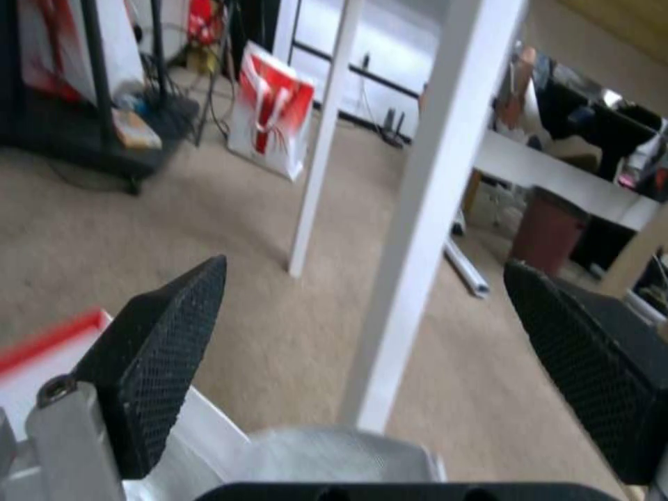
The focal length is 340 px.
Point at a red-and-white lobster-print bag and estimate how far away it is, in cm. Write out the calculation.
Position in the image: (275, 98)
Endpoints: (233, 104), (309, 118)
Size in pixels = sqrt((309 - 233)^2 + (118 - 104)^2) = 77 px
Actual size: about 29.5 cm
Depth = focal length * actual size / size in pixels = 340 * 29.5 / 77 = 130.3 cm
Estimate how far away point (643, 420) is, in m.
0.068
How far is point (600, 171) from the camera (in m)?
1.569
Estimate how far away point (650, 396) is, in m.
0.068
